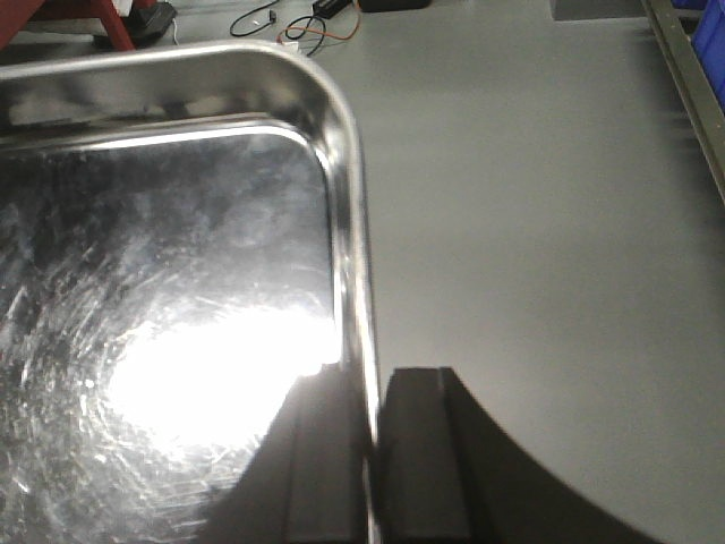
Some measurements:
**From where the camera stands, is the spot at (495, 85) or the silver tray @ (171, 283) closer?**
The silver tray @ (171, 283).

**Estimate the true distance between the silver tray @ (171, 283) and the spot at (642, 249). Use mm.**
1492 mm.

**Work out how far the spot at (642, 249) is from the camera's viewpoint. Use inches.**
57.5 in.

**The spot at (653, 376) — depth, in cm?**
125.7 cm.

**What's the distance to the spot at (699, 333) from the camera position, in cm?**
130.2 cm.

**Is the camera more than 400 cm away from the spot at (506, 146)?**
No.

